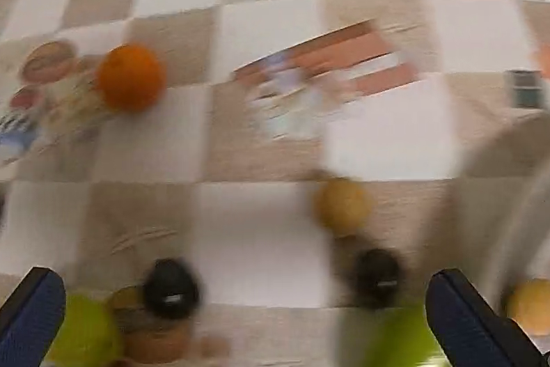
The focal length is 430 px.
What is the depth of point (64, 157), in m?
0.252
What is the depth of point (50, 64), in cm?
29.0
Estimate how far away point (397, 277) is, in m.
0.163
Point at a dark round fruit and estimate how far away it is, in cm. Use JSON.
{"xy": [173, 294], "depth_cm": 18.1}
